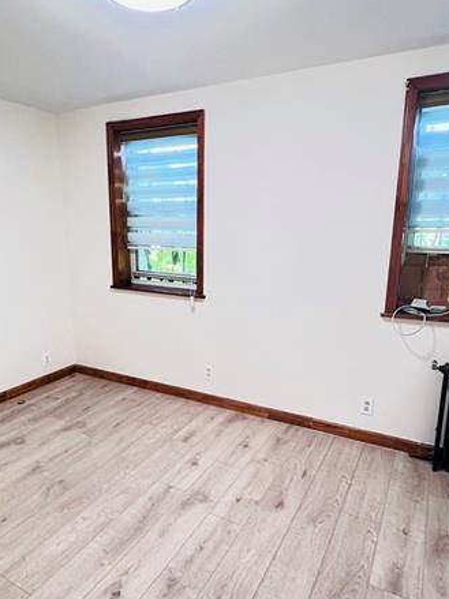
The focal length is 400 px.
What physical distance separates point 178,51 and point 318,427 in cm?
258

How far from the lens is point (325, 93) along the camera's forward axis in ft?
8.64

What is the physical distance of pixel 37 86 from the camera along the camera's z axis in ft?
9.28

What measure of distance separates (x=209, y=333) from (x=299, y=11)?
2.12 m

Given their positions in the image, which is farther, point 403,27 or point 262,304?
point 262,304

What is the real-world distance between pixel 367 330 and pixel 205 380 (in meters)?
1.34

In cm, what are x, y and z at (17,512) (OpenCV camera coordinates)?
(-110, 113, 198)

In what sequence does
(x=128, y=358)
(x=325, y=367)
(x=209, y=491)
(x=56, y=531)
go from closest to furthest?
(x=56, y=531) → (x=209, y=491) → (x=325, y=367) → (x=128, y=358)

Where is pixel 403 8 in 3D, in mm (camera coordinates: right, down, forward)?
(788, -1300, 1947)

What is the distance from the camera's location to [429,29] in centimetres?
216

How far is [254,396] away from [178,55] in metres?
2.36

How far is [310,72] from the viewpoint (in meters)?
2.65

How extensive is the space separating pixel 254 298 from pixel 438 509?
168 cm

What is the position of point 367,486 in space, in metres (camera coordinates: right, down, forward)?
(0.81, 1.09, 2.34)

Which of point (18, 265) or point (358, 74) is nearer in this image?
point (358, 74)

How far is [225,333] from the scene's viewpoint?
3.18 metres

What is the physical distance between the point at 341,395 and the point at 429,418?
533mm

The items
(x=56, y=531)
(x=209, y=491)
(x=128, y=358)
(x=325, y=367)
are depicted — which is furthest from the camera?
(x=128, y=358)

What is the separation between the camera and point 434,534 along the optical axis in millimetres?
1996

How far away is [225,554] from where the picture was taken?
180 centimetres

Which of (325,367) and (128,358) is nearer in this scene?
(325,367)

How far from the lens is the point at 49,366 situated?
3.69 metres

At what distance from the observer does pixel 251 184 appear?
290 cm
